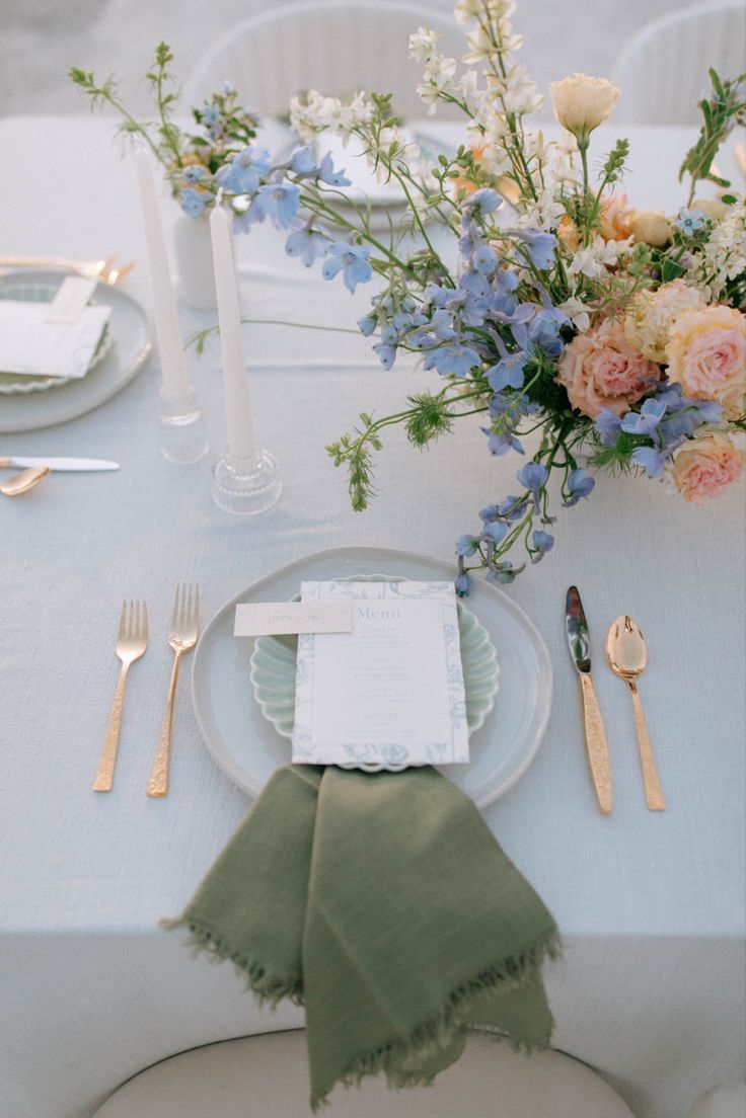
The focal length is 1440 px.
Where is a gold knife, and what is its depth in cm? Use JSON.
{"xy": [587, 700], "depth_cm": 124.1}
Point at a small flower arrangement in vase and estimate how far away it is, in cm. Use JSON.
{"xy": [183, 159], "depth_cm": 155.5}
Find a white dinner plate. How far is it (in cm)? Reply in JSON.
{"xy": [269, 749], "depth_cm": 119.3}
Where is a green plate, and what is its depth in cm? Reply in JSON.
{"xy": [284, 668], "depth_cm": 123.5}
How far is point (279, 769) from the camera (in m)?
1.163
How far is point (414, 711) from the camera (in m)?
1.196
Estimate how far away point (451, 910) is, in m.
1.090
